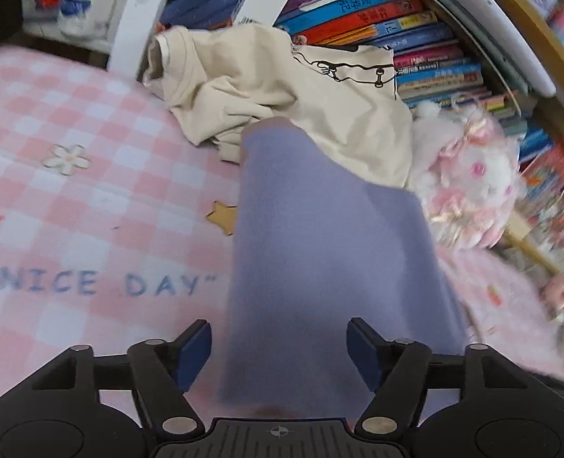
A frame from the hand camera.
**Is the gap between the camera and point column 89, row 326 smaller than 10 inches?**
yes

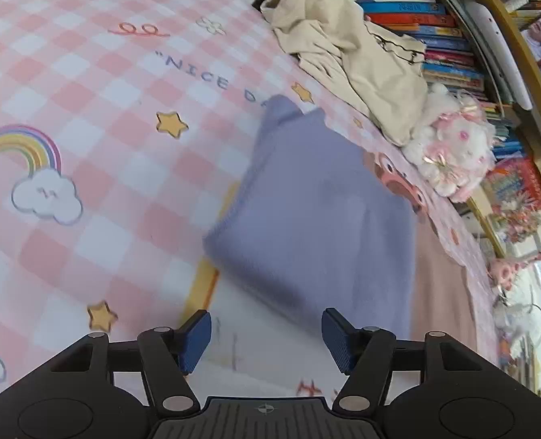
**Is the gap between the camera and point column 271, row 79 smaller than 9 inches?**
no

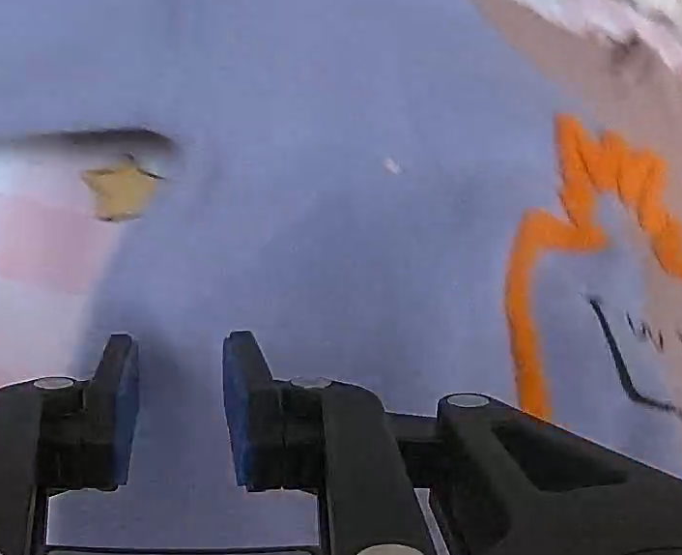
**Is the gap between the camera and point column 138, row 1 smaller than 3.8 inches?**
no

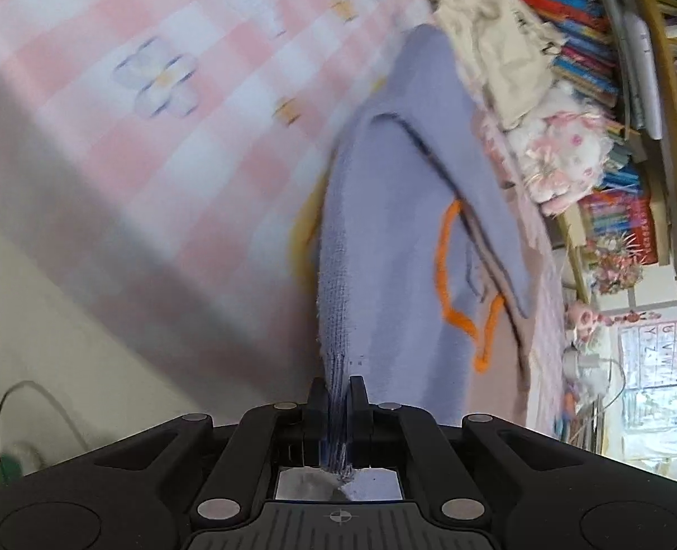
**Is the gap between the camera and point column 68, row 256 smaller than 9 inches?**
yes

